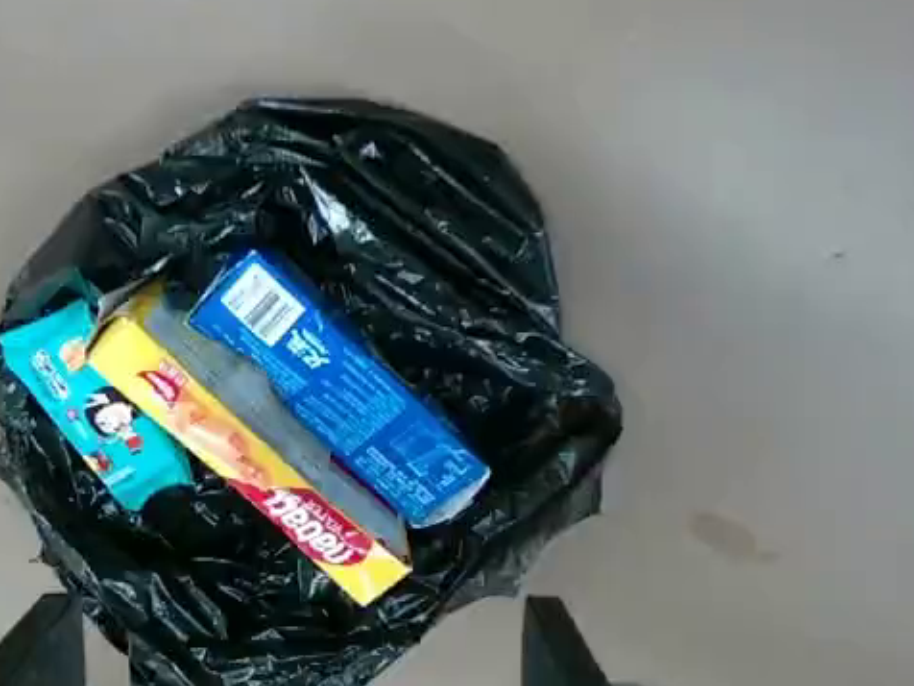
Which side edge of the image is the teal snack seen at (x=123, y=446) close to, right or left?
[1] left
[2] right
[1]
Which way must the camera pan, right or left, for the long yellow-orange pack seen at (x=123, y=354) to leave the frame without ever passing the middle?
[1] left
[2] right
[2]
